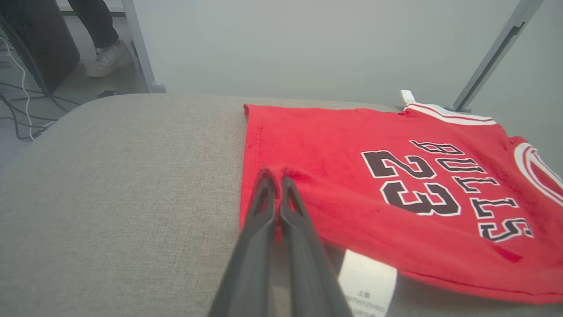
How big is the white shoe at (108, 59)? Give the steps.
Physical size: about 25.3 cm
Endpoints: (86, 71), (128, 50)
Size in pixels = sqrt((128 - 86)^2 + (71 - 50)^2) = 47 px
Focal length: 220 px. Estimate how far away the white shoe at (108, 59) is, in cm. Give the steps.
Depth = focal length * physical size / size in pixels = 220 * 25.3 / 47 = 118.4 cm
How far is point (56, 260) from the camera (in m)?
0.156
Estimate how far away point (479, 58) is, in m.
0.586
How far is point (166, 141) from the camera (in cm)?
26.3
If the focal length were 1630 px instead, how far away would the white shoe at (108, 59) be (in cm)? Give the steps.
Depth = focal length * physical size / size in pixels = 1630 * 25.3 / 47 = 877.4 cm
